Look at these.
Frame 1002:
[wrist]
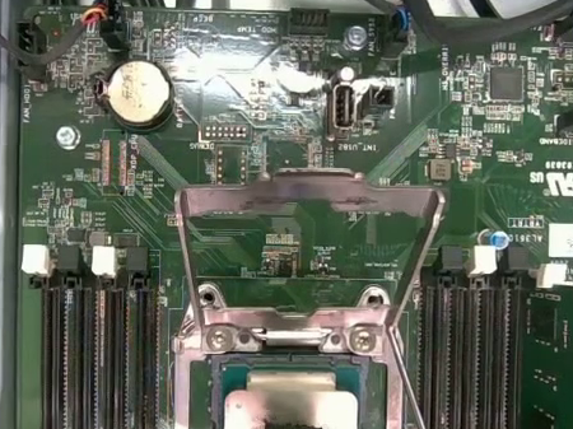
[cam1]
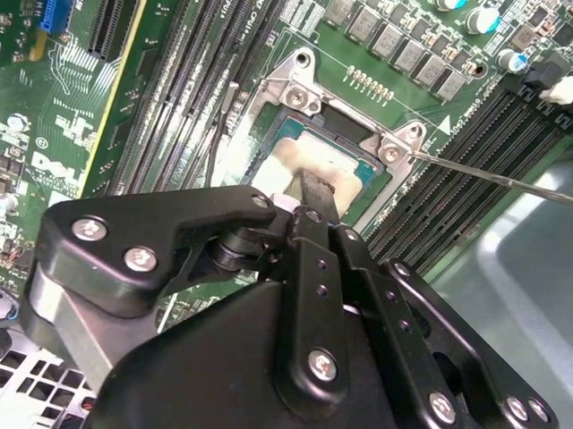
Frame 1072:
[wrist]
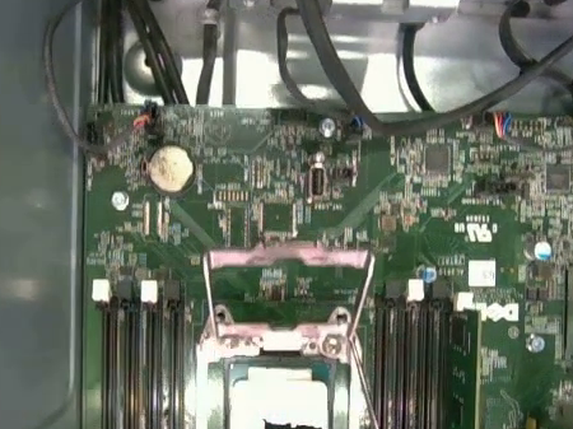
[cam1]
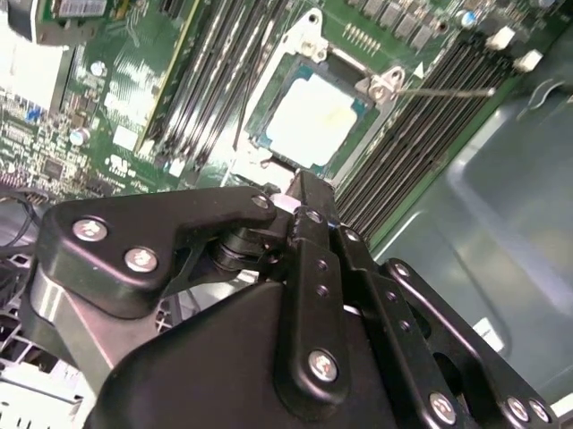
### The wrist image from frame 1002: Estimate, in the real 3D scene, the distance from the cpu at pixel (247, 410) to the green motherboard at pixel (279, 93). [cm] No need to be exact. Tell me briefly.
approx 11 centimetres

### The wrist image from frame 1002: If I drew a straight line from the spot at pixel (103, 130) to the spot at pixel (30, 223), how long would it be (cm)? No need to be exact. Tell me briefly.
I'd say 4 centimetres.

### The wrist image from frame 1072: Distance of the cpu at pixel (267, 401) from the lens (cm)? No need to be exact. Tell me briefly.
Estimated at 22 centimetres.

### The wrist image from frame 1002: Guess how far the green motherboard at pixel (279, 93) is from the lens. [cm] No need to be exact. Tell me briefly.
About 17 centimetres from the camera.

